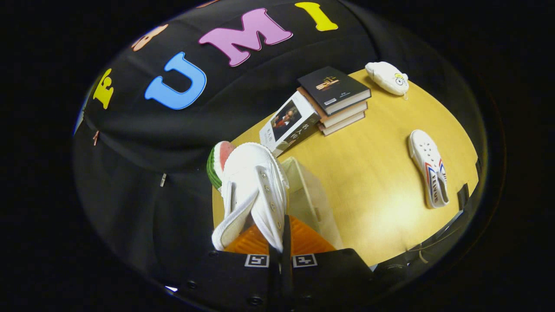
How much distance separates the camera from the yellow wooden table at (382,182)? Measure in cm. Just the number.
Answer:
30.4
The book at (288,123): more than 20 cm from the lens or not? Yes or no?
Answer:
yes
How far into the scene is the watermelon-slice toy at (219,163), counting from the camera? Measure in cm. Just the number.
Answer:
51.4
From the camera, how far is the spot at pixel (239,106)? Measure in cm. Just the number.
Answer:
68.0
